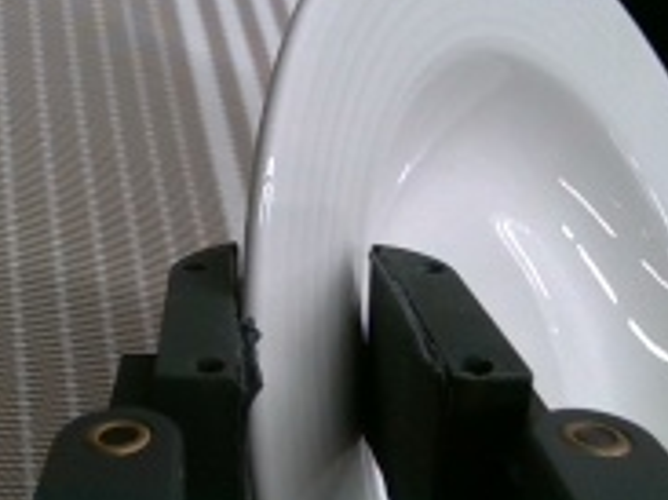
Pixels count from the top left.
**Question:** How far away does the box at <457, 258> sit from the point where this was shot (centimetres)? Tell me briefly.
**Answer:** This photo doesn't show any box.

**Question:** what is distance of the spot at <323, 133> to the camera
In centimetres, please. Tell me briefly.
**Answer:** The depth of the spot at <323, 133> is 10.6 cm.

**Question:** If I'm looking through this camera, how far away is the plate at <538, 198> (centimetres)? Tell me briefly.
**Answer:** The distance between the lens and the plate at <538, 198> is 19.8 cm.

